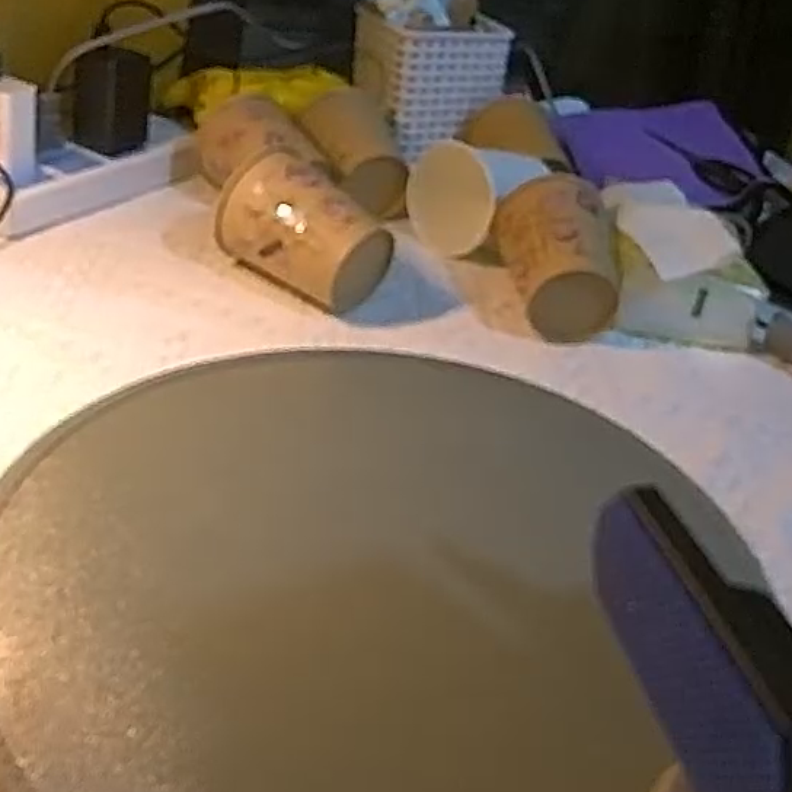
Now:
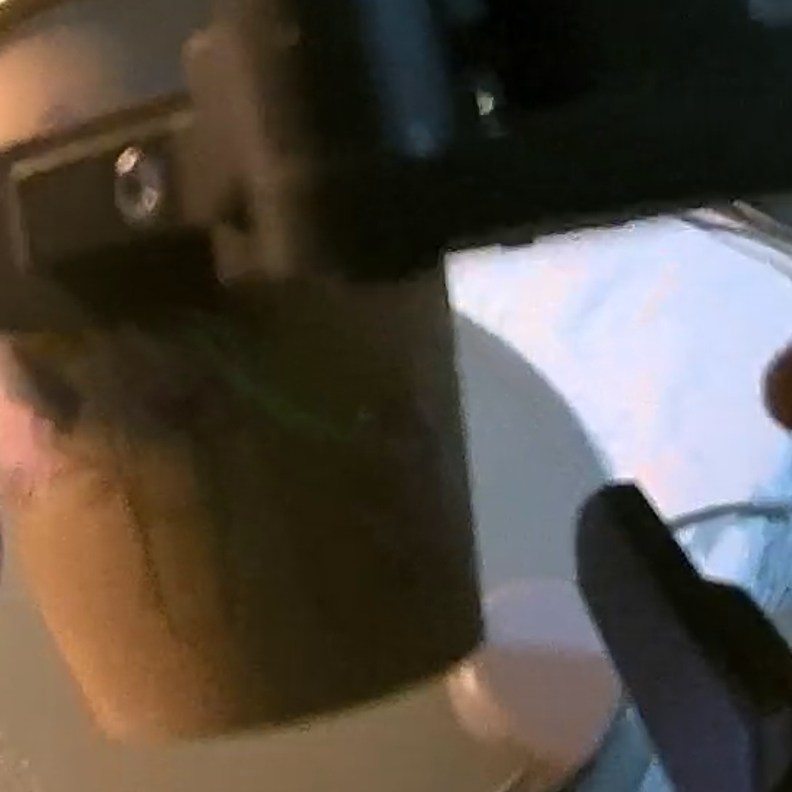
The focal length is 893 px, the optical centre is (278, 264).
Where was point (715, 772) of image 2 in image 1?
on the gripper
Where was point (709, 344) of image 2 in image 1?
out of view
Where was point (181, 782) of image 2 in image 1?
out of view
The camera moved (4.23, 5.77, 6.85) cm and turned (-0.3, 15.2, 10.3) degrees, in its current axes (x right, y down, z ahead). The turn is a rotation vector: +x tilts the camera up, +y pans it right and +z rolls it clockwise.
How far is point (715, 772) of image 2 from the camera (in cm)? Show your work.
Match in image 1: it moves with the camera, so can't triangulate
Estimated depth: about 6.9 cm
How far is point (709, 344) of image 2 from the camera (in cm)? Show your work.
Match in image 1: out of view, so can't triangulate
Estimated depth: about 32.3 cm
